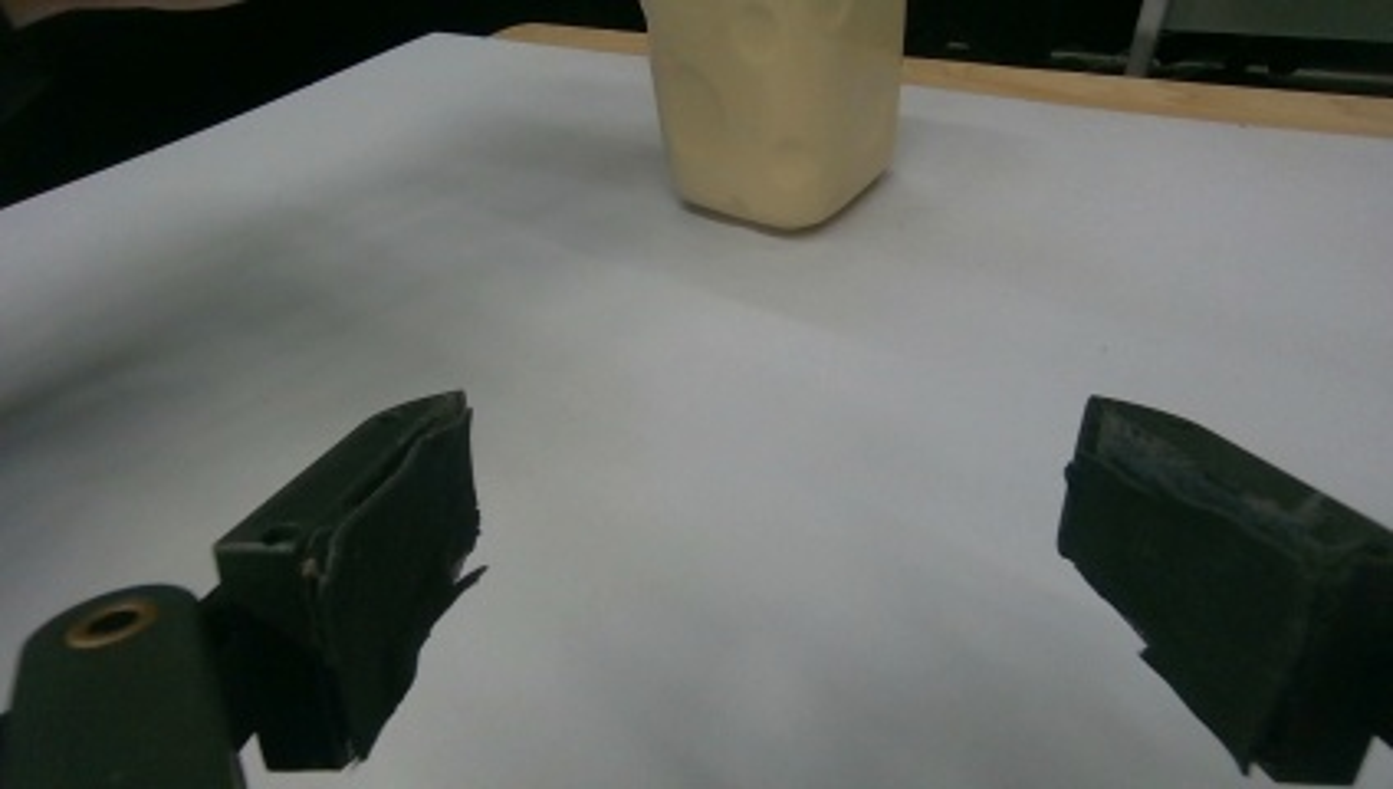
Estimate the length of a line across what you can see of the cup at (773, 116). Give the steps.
Actual size ≈ 9.8 cm
Endpoints: (658, 116), (895, 116)
Apparent size = 895 − 658 = 237 px
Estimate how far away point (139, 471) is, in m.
0.244
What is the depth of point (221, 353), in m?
0.291
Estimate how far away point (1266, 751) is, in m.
0.068
